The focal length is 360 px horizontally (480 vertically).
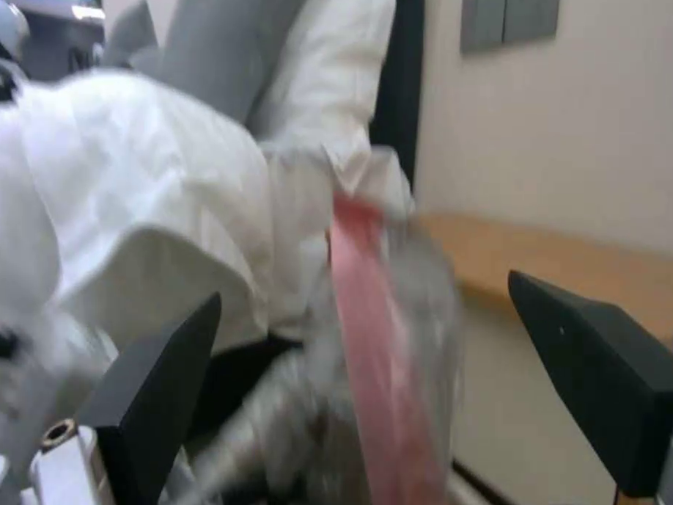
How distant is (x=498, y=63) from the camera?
0.65 m

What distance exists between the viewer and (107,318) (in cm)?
37.8

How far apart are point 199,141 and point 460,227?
0.41 metres

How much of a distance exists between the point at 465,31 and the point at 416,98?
0.454 feet

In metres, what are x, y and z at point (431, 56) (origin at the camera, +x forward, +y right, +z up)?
(0.759, 0.202, 0.312)

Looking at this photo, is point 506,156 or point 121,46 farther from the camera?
point 121,46

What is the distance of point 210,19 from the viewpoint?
0.62 metres

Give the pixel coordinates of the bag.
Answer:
(381, 373)

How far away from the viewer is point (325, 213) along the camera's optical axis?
63.1 centimetres

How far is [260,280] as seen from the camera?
0.45 meters

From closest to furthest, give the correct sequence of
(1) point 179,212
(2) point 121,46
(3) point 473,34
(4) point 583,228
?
(1) point 179,212, (4) point 583,228, (3) point 473,34, (2) point 121,46

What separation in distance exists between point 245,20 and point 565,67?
0.54 m

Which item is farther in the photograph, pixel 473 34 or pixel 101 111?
pixel 473 34

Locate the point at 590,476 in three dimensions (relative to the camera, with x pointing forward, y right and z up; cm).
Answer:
(29.8, 21.6, -14.3)

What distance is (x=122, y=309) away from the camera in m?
0.39

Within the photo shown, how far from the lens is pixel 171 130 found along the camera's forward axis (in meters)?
0.36

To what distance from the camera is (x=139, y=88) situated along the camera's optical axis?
0.39m

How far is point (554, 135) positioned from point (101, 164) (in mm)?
644
